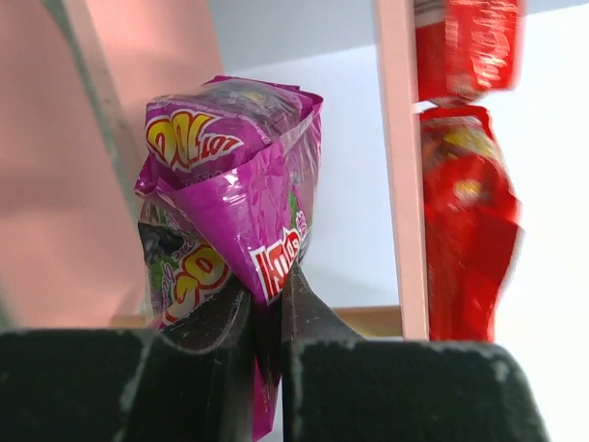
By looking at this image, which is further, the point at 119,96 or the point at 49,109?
the point at 49,109

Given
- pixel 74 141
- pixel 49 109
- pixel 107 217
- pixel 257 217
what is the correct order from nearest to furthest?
1. pixel 257 217
2. pixel 49 109
3. pixel 74 141
4. pixel 107 217

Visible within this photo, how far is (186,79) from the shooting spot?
0.30 meters

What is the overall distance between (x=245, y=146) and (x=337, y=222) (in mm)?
645

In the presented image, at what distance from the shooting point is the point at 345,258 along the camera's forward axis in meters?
0.75

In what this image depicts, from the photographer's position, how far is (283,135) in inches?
5.17

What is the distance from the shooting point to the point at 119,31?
22.8 cm

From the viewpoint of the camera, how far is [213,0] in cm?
53.4

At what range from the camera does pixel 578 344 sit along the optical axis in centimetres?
68.5

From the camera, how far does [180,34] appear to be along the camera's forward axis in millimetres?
299

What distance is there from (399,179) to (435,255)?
60 mm

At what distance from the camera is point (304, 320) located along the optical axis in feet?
0.28

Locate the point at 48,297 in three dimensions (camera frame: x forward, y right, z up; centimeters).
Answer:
(34.9, -23.2, -7.2)

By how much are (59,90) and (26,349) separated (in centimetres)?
43.4

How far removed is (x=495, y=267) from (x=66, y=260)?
37.7cm

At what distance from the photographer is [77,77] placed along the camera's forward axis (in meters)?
0.41

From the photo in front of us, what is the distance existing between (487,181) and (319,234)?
0.54m

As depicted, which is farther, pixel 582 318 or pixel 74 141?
pixel 582 318

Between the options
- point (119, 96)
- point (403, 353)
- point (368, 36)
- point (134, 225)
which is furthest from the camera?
point (368, 36)

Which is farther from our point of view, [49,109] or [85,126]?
[85,126]

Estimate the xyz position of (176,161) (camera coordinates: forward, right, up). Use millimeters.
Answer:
(113, -35, 18)

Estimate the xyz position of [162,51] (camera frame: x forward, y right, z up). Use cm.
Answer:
(27.2, -9.6, 12.4)

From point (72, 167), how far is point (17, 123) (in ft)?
0.22
